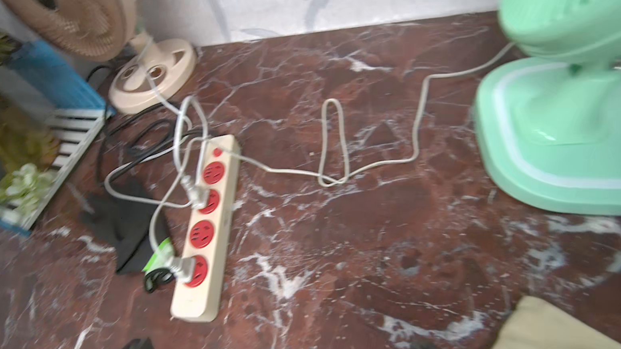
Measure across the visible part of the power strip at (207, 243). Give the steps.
Physical size ≈ 24.9 cm
Edges: (191, 321), (231, 135)
Apparent size = √((231 - 191)² + (321 - 135)²) = 190 px
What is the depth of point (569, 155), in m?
0.267
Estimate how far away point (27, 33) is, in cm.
52.1
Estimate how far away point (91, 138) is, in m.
0.582
